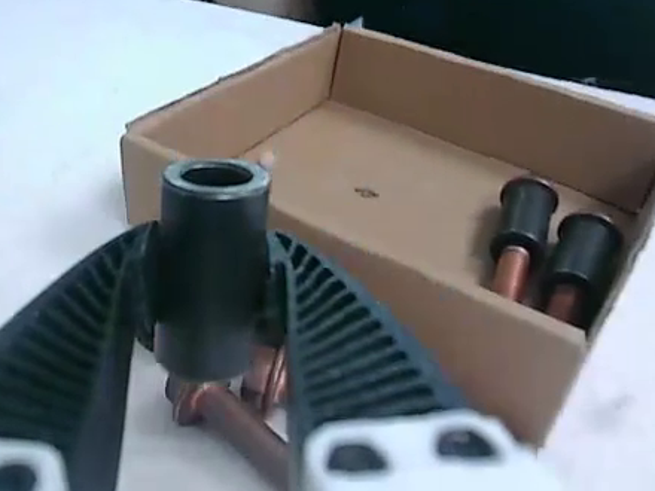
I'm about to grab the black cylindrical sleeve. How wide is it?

20 mm

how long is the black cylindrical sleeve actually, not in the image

41 mm

